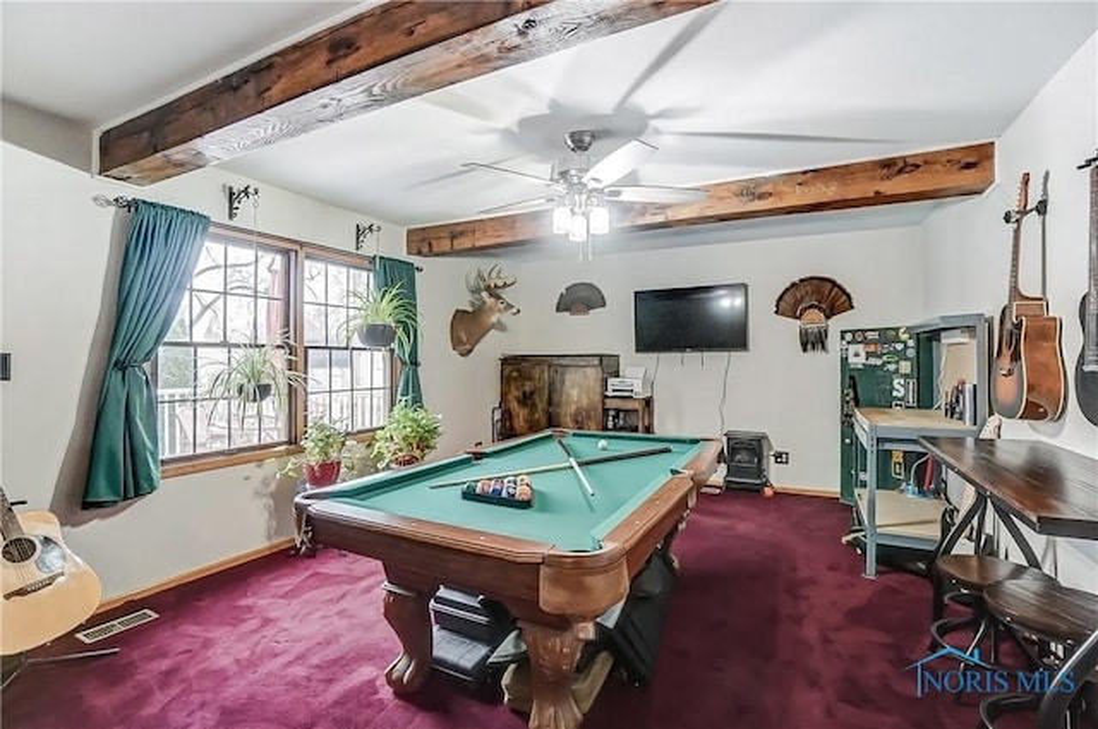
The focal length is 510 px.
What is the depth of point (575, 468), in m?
2.612
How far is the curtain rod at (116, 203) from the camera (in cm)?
283.4
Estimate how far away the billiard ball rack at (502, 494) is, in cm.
204.3
